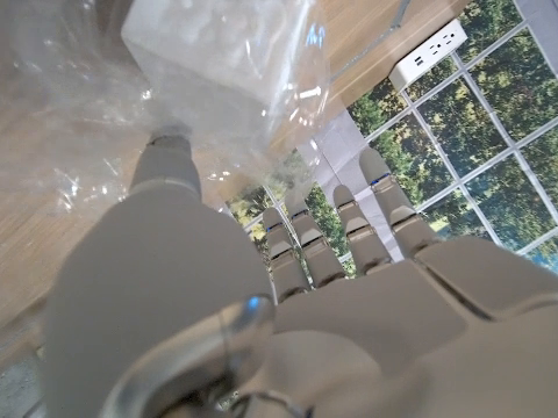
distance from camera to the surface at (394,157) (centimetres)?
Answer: 60.4 centimetres.
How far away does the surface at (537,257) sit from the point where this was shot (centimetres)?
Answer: 53.9 centimetres.
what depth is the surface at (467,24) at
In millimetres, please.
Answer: 540 millimetres.
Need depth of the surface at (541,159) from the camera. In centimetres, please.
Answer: 52.5 centimetres.
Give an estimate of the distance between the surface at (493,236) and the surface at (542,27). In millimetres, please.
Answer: 413 millimetres.
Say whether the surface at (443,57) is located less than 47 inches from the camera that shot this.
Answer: Yes.
